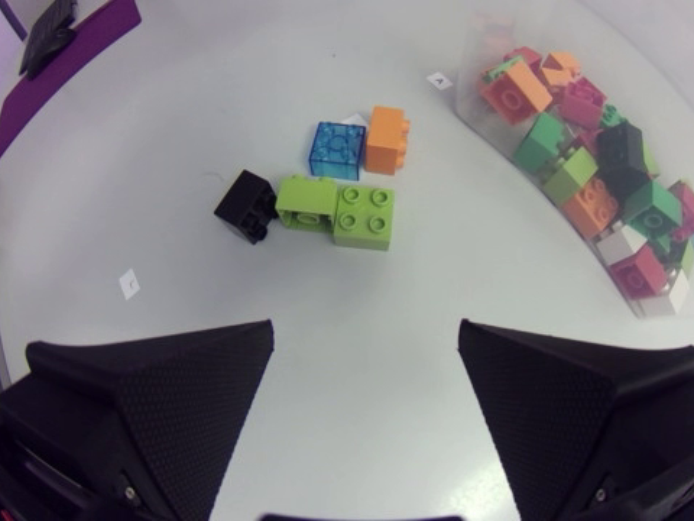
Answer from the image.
Counting items across the picture from one side, which side, left or right, should you count from for the black brick located at (245, 206) to be counted before the orange brick located at (386, 141)? Left.
Using column numbers that increase to the right, is the column of the orange brick located at (386, 141) the bigger number compared with the black brick located at (245, 206)? Yes.
